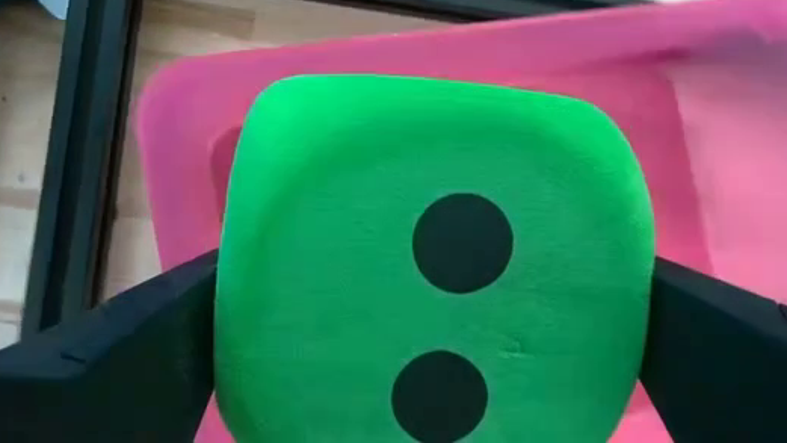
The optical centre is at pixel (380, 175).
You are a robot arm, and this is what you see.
Prompt: pos of the green die relative to cam, x forward, y right, z up, in centimeters
Response: [7.9, 1.0, -1.3]

